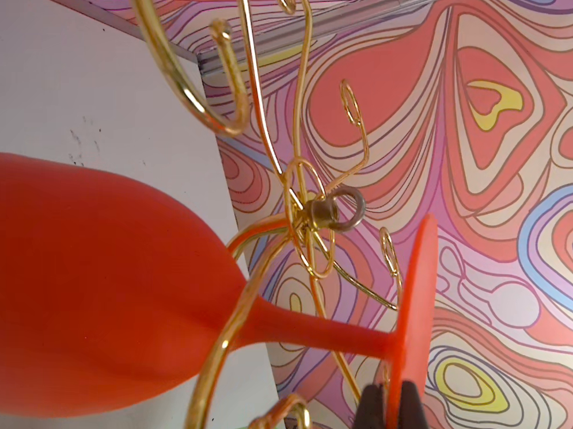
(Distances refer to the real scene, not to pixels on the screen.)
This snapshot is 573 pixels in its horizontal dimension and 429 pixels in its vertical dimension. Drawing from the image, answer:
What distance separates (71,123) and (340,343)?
1.619 ft

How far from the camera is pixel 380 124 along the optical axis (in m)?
0.733

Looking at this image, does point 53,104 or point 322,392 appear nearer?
point 53,104

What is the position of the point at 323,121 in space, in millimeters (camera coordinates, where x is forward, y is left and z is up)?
(778, -81, 179)

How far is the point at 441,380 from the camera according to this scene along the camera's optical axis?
0.729 m

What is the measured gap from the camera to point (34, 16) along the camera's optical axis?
496 mm

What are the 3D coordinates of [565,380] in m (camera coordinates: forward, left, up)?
(0.642, -0.523, -0.296)

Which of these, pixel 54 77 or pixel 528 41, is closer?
pixel 54 77

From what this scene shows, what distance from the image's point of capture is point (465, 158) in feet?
2.212

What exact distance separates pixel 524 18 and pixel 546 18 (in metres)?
0.040

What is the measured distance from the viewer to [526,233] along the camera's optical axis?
0.644 meters

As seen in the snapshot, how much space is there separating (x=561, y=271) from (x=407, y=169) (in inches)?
13.33

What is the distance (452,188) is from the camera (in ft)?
2.258

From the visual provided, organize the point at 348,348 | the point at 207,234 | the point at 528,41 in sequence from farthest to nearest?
the point at 528,41 > the point at 207,234 > the point at 348,348

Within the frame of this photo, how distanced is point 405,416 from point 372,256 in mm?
693

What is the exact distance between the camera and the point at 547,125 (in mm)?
614

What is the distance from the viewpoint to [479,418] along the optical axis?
2.326 ft

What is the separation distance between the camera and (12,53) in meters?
0.465

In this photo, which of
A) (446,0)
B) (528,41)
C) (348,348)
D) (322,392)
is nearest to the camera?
(348,348)

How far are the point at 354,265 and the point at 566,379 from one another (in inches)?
17.75

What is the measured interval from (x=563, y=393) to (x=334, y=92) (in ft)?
2.308

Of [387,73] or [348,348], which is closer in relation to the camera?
[348,348]

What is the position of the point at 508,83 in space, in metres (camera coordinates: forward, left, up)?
(0.635, -0.411, 0.230)
